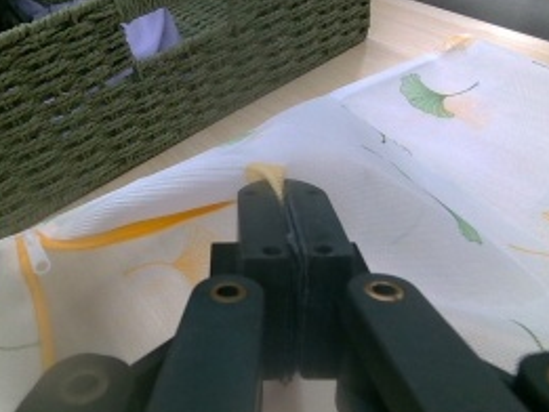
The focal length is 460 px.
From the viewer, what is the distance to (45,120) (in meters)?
0.272

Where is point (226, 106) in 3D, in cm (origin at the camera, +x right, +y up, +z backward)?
(-3.9, 8.0, -35.9)

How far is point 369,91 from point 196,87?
13.9 centimetres

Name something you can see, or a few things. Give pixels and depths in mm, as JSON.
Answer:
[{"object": "bag", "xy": [531, 179], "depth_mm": 290}, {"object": "basket", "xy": [110, 129], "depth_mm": 303}]

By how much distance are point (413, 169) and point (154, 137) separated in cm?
18.2

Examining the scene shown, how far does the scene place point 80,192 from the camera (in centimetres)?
31.4

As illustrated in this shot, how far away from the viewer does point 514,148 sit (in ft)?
1.020

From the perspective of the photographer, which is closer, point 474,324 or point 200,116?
point 474,324

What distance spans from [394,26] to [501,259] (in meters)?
0.277

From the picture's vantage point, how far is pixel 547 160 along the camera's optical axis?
300mm

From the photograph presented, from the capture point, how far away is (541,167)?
297mm

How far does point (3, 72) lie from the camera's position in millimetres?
243

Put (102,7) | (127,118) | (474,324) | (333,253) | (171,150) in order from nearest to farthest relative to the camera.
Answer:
(333,253), (474,324), (102,7), (127,118), (171,150)

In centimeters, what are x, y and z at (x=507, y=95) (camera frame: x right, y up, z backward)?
(17.2, 8.2, -35.0)

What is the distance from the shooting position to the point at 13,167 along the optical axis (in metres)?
0.274

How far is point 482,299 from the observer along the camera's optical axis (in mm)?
236

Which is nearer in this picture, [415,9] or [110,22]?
[110,22]

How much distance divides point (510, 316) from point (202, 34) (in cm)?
25.1
